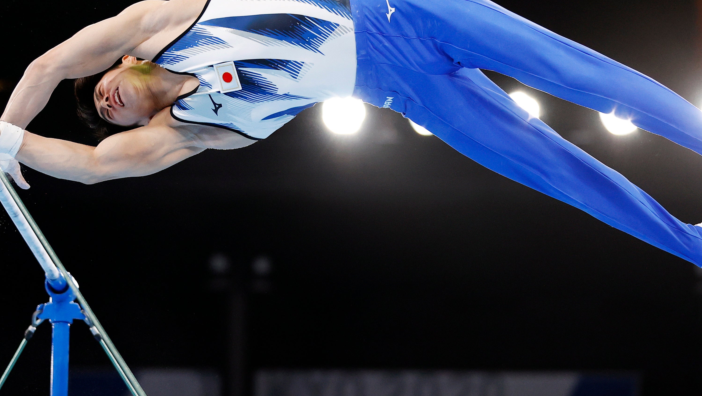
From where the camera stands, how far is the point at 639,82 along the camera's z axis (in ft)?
16.6

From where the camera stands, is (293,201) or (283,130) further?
(293,201)

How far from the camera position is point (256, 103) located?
5.32 meters

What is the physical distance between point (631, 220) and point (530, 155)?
36 centimetres

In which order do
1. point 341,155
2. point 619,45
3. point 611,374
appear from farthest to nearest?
1. point 611,374
2. point 341,155
3. point 619,45

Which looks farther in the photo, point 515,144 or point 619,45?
point 619,45

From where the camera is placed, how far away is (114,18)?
4.92 m

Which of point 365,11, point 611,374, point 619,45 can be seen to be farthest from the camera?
point 611,374

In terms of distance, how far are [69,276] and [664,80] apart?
31.8 ft

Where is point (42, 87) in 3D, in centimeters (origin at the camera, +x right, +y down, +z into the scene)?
(-81, -29, 485)

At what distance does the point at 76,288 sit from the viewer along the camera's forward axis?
518cm

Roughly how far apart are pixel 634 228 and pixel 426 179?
11354 millimetres

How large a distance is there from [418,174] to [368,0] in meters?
11.5

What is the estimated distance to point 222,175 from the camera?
1679 cm

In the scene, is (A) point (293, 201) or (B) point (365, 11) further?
(A) point (293, 201)

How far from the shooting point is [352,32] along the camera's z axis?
17.2ft

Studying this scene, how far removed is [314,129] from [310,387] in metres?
7.94

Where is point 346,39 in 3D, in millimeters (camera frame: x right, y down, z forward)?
(-13, -447, 5217)

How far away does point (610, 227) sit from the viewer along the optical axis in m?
22.9

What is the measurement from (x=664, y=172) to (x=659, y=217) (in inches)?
378

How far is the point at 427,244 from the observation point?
76.5ft

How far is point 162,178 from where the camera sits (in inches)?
661

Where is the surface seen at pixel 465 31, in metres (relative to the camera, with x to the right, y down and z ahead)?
(0.32, -0.46, 5.15)
